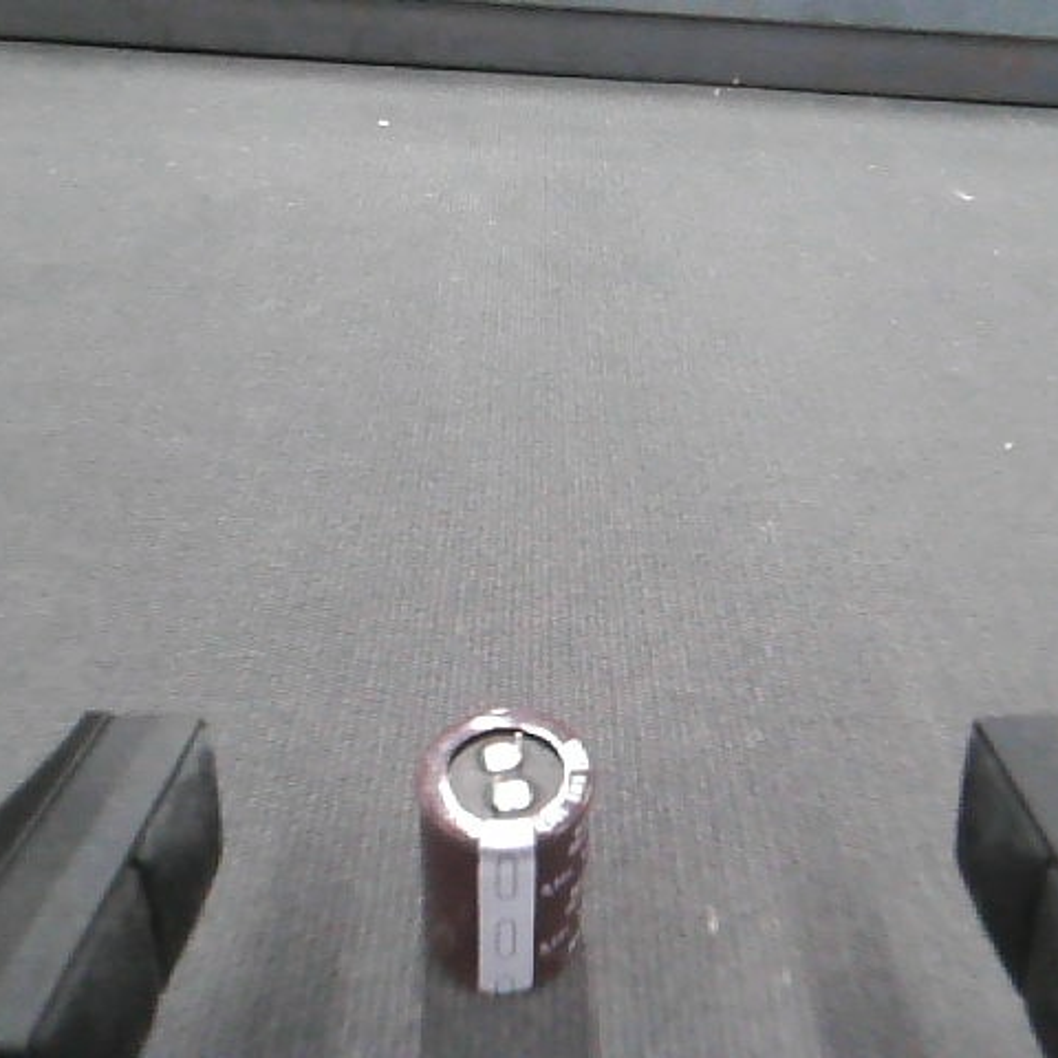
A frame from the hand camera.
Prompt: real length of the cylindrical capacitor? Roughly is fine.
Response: about 0.05 m

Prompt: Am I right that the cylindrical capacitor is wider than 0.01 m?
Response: yes

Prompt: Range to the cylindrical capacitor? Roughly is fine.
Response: about 0.17 m

